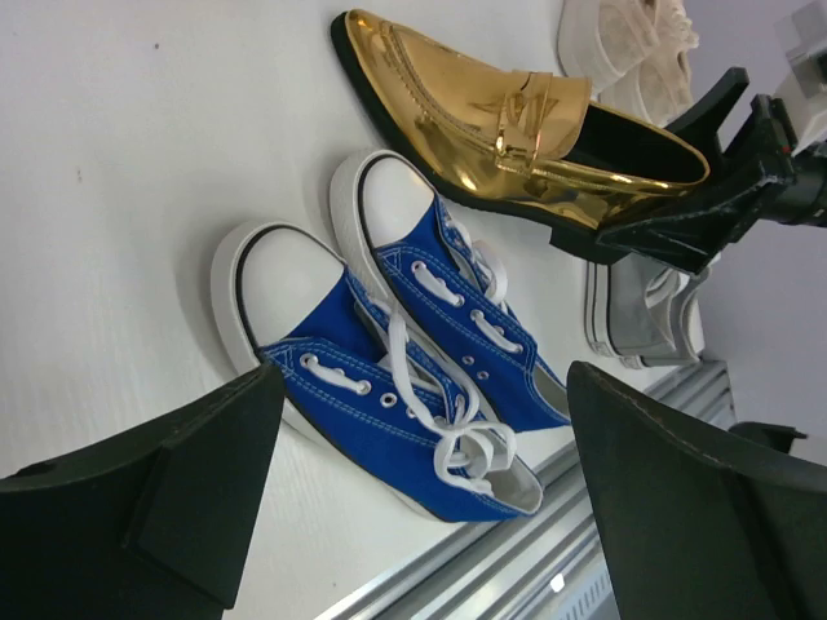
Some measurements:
Would shifting the grey sneaker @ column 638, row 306 a little to the right in the picture bring it closer to the loafer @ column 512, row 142 there?
(A) no
(B) yes

(A) no

A horizontal scan of the image sees the grey sneaker before the loafer. At which edge, right or left, does the scan finish?
(A) left
(B) right

(A) left

To get the grey sneaker sharp after focusing on the loafer, would the focus have to move closer in?
(A) no
(B) yes

(A) no

